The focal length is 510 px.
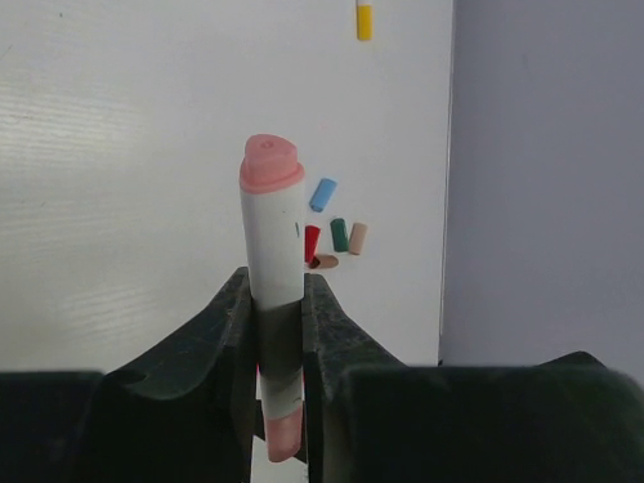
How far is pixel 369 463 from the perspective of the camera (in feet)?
0.10

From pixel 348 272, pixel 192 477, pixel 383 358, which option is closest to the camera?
pixel 192 477

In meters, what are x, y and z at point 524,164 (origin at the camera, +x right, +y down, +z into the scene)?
(0.270, -0.104, 0.679)

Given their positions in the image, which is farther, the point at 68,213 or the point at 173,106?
the point at 173,106

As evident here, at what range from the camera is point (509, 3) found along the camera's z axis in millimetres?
666

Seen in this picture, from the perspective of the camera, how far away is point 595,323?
653 mm

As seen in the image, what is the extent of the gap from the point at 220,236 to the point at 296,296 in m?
0.24

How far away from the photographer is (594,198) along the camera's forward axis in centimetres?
63.7

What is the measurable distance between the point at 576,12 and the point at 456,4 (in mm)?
158

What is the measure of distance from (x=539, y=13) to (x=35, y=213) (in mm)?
648

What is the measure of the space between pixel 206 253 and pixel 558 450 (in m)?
0.33

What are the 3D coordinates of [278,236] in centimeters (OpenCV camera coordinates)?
(-1.0, -0.1, 11.3)

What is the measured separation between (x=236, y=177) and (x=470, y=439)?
33.8cm

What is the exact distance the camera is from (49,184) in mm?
250

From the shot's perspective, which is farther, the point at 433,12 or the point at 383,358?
the point at 433,12

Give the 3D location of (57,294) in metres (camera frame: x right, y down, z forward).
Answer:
(-0.139, 0.028, 0.259)

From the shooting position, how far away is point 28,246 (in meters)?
0.24

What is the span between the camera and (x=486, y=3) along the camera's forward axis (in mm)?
683

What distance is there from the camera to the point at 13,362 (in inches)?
9.62

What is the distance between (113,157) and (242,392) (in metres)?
0.22

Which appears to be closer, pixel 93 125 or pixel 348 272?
pixel 93 125

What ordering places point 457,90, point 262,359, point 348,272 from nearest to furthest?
point 262,359 → point 348,272 → point 457,90

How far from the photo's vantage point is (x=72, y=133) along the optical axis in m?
0.26
